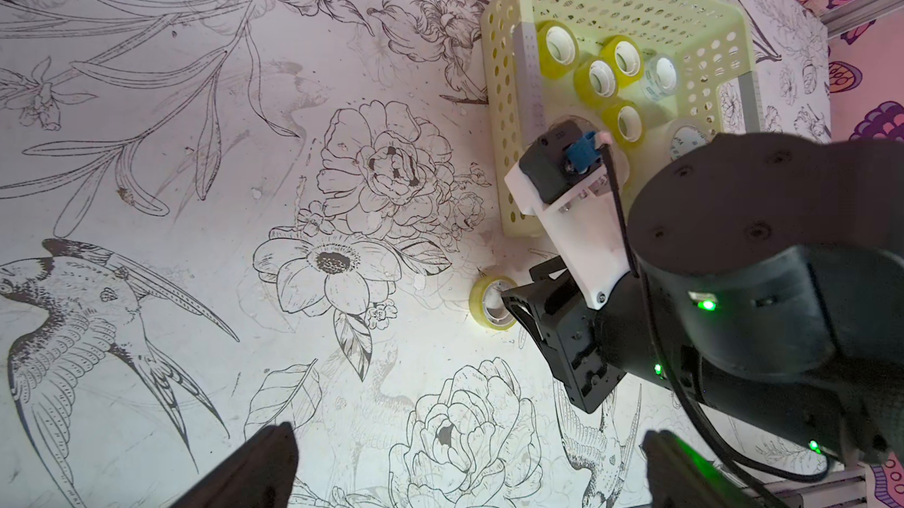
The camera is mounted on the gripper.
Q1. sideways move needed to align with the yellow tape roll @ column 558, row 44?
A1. It's 86 millimeters to the right.

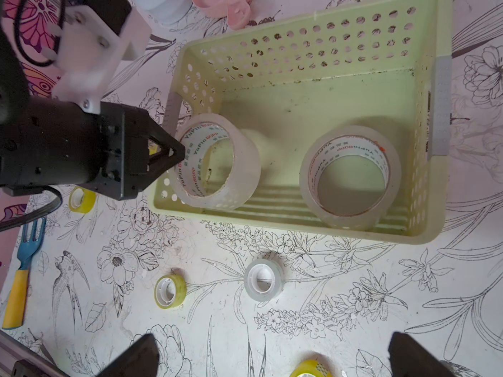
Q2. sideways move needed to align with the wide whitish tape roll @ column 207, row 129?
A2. It's 77 millimeters to the left.

